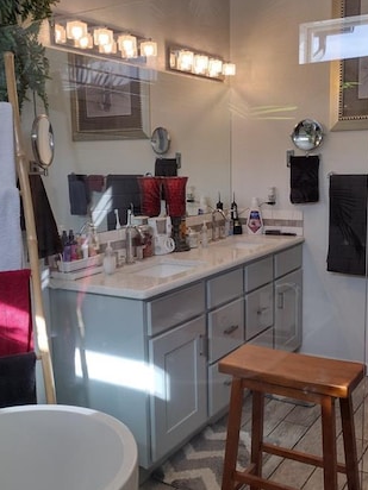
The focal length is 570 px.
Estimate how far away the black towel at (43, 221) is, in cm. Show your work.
Edges: (29, 174), (55, 255)
Actual span ≈ 37.0 cm
Apparent span = sqrt((55 - 29)^2 + (255 - 174)^2) = 85 px
Distance = focal length * actual span / apparent span = 570 * 37.0 / 85 = 248.1 cm
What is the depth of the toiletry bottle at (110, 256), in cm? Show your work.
Edges: (109, 242), (109, 273)
Actual span ≈ 14.6 cm
Apparent span = 273 - 242 = 31 px
Distance = focal length * actual span / apparent span = 570 * 14.6 / 31 = 268.5 cm
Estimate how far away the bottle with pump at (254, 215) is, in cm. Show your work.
Edges: (253, 197), (259, 233)
Actual span ≈ 23.3 cm
Apparent span = sqrt((259 - 253)^2 + (233 - 197)^2) = 36 px
Distance = focal length * actual span / apparent span = 570 * 23.3 / 36 = 368.9 cm
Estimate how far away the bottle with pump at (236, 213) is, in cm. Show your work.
Edges: (233, 195), (238, 235)
Actual span ≈ 25.6 cm
Apparent span = sqrt((238 - 233)^2 + (235 - 195)^2) = 40 px
Distance = focal length * actual span / apparent span = 570 * 25.6 / 40 = 364.8 cm
